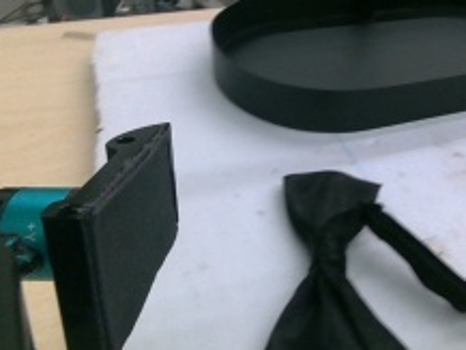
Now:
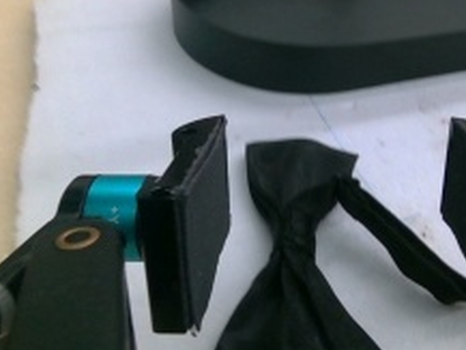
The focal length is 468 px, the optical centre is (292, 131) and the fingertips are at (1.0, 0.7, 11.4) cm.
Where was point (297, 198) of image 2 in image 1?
[329, 221]
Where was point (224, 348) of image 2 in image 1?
[273, 345]
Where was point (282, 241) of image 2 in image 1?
[319, 257]
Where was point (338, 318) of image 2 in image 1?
[369, 321]
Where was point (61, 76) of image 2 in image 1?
[120, 120]
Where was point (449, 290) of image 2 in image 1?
[465, 300]
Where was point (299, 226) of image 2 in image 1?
[333, 244]
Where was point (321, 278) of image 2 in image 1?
[352, 288]
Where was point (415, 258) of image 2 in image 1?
[435, 273]
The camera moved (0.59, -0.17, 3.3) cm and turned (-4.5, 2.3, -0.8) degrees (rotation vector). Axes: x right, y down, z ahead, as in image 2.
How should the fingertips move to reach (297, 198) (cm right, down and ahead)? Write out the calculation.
In image 1: (329, 221)
Lens distortion: small
Corrected for the turn = (329, 221) rotated by (4.5, -2.3, 0.8) degrees = (309, 184)
Shift in y = 184 - 198 = -14 px
Pixels from centre = 184 - 131 = 53 px
Depth = (focal length * move down - pixels from centre * move ahead) / shift = (468 * (-0.17) - 53 * 3.3) / (-14) = (-79.56 - 174.9) / (-14) = -254.46 / (-14) = 18.2 cm
Right of the camera = (x - centre x) * depth / focal length = (297 - 292) * 18.2 / 468 = 0.2 cm
Down from the camera = (y - centre y) * depth / focal length = (198 - 131) * 18.2 / 468 = 2.6 cm
From the fingertips = (right, down, depth) - fingertips = (0.2, 2.6, 18.2) - (1.0, 0.7, 11.4) = (-0.8, 1.9, 6.8) cm
Between the fingers? no
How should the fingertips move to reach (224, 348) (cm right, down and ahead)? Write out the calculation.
In image 1: (273, 345)
Lens distortion: small
Corrected for the turn = (273, 345) rotated by (4.5, -2.3, 0.8) degrees = (252, 302)
Shift in y = 302 - 348 = -46 px
Pixels from centre = 302 - 131 = 171 px
Depth = (focal length * move down - pixels from centre * move ahead) / shift = (468 * (-0.17) - 171 * 3.3) / (-46) = (-79.56 - 564.3) / (-46) = -643.86 / (-46) = 14.0 cm
Right of the camera = (x - centre x) * depth / focal length = (224 - 292) * 14.0 / 468 = -2.0 cm
Down from the camera = (y - centre y) * depth / focal length = (348 - 131) * 14.0 / 468 = 6.5 cm
From the fingertips = (right, down, depth) - fingertips = (-2.0, 6.5, 14.0) - (1.0, 0.7, 11.4) = (-3.0, 5.8, 2.6) cm
Between the fingers? no
